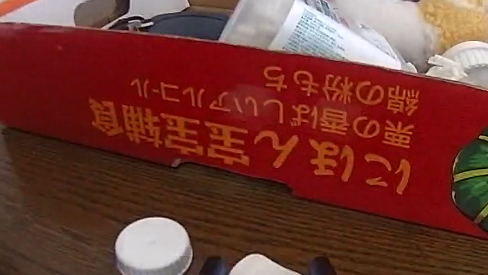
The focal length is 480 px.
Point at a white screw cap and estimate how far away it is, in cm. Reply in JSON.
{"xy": [153, 250], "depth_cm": 17.5}
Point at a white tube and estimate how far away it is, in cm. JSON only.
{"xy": [318, 29], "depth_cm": 19.4}
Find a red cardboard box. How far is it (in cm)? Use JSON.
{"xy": [267, 138], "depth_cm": 20.1}
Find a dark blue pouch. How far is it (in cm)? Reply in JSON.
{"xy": [190, 23], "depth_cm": 29.3}
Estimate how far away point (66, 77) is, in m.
0.220
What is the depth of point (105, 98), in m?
0.219
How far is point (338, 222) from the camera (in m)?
0.205
